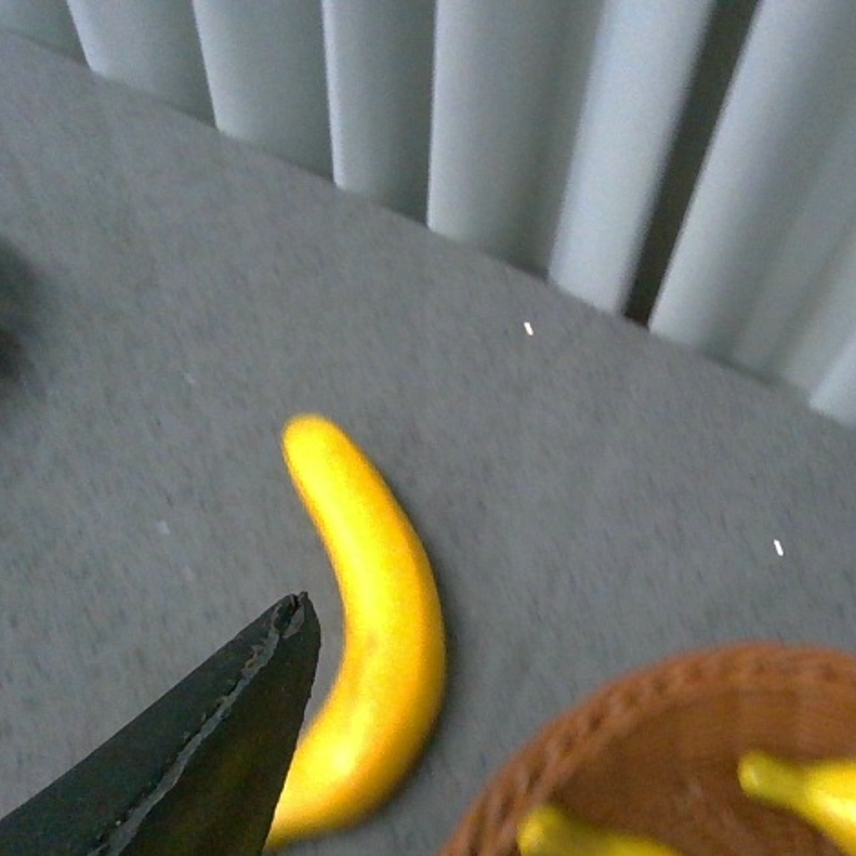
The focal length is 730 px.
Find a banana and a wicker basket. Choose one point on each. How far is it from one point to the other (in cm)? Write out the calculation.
Banana: pixel (370, 729), depth ≈ 25.3 cm
Wicker basket: pixel (642, 760), depth ≈ 25.3 cm
Offset across the image ≈ 9.6 cm
Depth offset = 25.3 - 25.3 = 0.0 cm
Straight-line distance = √(offset across the image² + depth offset²) = √(9.6² + 0.0²) = 9.6 cm
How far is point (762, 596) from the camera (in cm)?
34.3
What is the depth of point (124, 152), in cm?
50.1
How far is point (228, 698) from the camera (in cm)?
7.7
